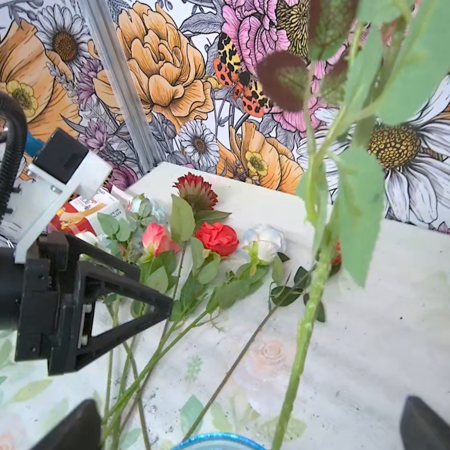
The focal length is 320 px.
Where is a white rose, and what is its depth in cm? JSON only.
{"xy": [262, 235], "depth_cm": 54.6}
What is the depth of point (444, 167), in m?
0.520
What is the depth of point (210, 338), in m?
0.472
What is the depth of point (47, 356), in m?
0.202
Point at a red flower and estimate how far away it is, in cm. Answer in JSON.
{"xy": [217, 235], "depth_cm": 56.6}
